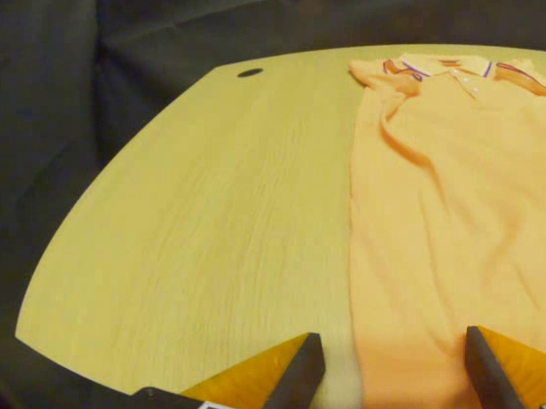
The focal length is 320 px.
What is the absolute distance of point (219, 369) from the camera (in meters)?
0.169

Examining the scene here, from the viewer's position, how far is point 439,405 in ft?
0.358

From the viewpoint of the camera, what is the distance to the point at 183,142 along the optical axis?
1.468 feet

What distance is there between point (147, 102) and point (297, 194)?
3.005 feet

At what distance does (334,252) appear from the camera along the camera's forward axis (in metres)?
0.214

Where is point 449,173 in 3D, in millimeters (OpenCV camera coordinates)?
(149, -31, 235)

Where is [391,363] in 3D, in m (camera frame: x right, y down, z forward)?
(0.054, 0.097, 0.138)

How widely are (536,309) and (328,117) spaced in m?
0.341

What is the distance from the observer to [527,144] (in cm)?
23.5

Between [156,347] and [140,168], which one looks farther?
[140,168]

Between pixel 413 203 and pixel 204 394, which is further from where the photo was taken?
pixel 413 203

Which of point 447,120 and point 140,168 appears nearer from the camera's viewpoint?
point 447,120

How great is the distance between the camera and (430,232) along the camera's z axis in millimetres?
196

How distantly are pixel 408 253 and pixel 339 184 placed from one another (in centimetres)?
10.3

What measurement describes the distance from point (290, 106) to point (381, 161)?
226 mm

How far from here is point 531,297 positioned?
0.429 ft

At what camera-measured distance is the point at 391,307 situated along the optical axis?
6.47 inches

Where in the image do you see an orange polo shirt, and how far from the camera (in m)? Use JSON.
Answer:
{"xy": [509, 211], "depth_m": 0.184}

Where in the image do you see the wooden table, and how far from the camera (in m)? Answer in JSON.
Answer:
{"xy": [187, 230], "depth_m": 0.280}
